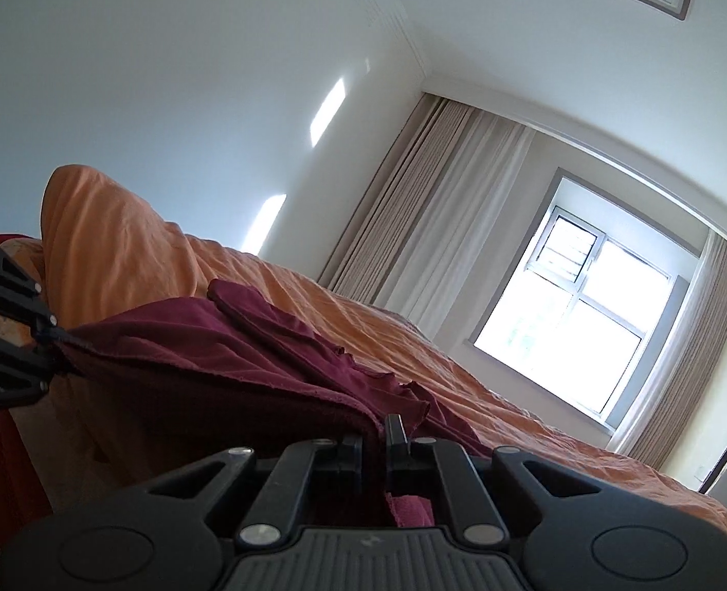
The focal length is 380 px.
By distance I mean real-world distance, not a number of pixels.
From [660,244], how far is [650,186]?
592 mm

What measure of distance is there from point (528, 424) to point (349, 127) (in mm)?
2428

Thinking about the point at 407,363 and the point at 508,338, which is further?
the point at 508,338

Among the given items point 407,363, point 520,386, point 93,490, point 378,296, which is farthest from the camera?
point 378,296

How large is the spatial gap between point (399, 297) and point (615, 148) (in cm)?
218.3

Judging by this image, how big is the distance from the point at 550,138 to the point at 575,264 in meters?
1.196

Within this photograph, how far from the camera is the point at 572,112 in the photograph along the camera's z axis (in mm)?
2436

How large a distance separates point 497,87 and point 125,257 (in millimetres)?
3216

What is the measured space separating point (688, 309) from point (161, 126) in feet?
11.530

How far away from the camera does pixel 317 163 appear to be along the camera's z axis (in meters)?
2.571

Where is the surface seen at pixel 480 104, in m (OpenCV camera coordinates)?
(0.975, -1.658, 2.862)

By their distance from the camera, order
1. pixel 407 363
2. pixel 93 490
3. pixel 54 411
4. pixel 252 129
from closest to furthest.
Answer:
pixel 93 490
pixel 54 411
pixel 407 363
pixel 252 129

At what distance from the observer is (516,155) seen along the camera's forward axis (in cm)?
283.3

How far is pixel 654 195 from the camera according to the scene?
7.919 ft

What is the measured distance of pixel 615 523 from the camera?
1.86 inches

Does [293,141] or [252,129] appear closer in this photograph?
[252,129]

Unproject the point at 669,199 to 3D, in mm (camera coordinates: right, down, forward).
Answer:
(2363, -832, 2204)

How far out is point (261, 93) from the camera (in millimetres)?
1864

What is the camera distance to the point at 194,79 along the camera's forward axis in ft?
4.872

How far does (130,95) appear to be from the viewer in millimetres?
1268

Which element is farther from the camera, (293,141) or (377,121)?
(377,121)

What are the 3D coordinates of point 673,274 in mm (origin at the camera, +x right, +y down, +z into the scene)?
(2906, -286, 2713)

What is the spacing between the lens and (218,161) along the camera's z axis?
1.886 m
